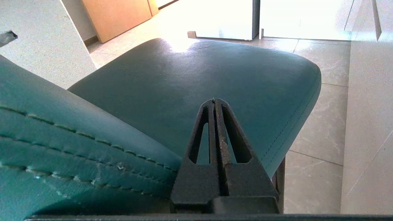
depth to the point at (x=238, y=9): 172.1 centimetres
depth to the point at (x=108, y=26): 220.1 centimetres
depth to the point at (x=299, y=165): 81.9 centimetres
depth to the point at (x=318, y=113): 102.5 centimetres
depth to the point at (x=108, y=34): 222.2 centimetres
